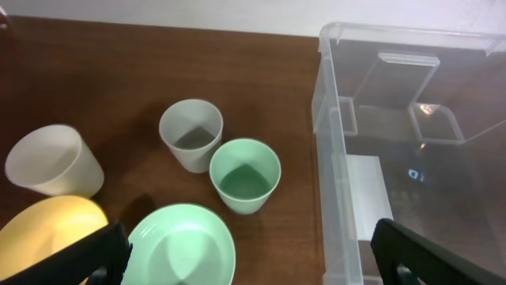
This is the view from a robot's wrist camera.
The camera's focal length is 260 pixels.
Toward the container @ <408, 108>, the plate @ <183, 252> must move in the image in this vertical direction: up.
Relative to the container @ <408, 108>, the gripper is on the left.
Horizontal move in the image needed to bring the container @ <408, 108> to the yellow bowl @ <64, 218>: left.
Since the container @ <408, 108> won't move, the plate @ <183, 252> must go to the right in the image to meet it.
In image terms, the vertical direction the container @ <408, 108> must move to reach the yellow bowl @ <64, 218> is down.
